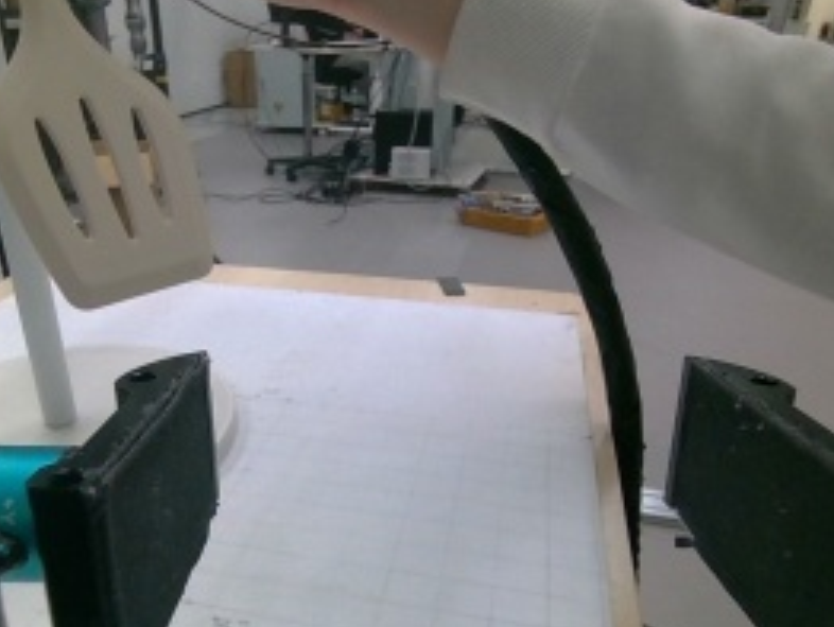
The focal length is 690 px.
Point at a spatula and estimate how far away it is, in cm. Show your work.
Position in the image: (119, 237)
Opposite edges: (6, 190), (167, 98)
Span in pixels = √((167 − 6)² + (190 − 98)²) = 185 px
Real span ≈ 7.4 cm
Depth = focal length × real span ÷ span in pixels = 690 × 7.4 ÷ 185 = 27.6 cm
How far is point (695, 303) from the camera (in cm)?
255.1
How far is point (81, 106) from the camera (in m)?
0.263
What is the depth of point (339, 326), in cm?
56.7
